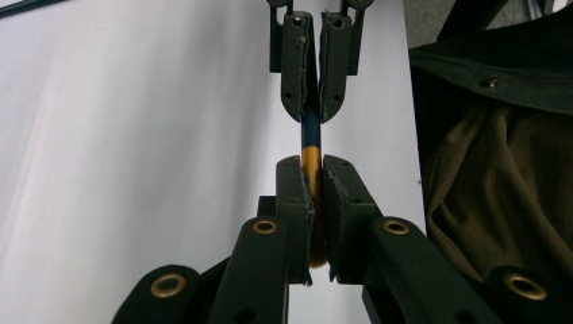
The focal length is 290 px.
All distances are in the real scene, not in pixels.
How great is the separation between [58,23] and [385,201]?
276mm

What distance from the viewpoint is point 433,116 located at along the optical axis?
31.8 cm

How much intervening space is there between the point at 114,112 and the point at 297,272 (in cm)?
19.2

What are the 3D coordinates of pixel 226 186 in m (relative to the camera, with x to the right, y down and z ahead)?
(-0.041, 0.017, 0.199)

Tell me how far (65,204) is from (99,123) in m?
0.058

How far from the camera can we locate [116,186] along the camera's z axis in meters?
0.194

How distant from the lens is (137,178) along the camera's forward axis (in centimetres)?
19.6

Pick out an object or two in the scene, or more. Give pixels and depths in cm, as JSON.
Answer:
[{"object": "dark blue barrel", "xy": [311, 143], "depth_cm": 10.0}]

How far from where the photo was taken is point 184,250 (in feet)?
0.614

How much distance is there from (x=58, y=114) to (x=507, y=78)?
395mm

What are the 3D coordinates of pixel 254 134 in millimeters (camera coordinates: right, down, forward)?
(-23, -20, 209)

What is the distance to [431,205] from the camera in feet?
0.928

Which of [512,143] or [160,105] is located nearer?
[160,105]

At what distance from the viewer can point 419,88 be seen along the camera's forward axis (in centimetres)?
33.6

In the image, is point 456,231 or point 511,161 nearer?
point 511,161

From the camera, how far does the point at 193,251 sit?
18.7cm

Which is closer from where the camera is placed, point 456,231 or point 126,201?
point 126,201

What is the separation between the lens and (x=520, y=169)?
0.263 metres
